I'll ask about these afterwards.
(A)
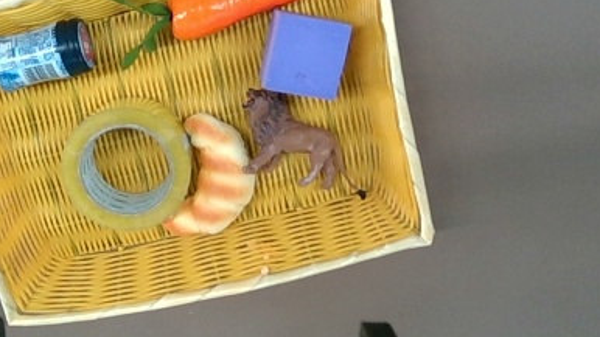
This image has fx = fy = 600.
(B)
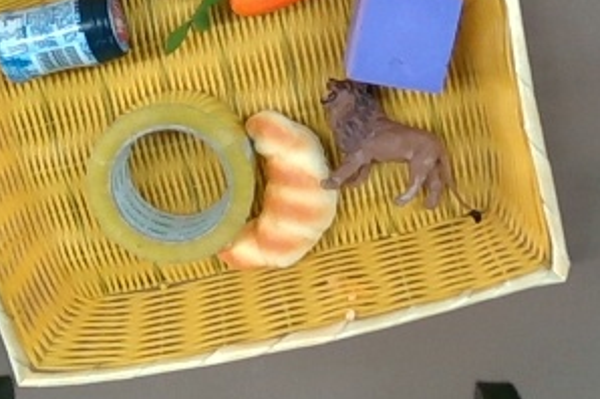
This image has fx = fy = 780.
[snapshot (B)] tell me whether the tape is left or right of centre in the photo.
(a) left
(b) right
(a)

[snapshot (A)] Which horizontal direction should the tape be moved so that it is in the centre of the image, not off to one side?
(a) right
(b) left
(a)

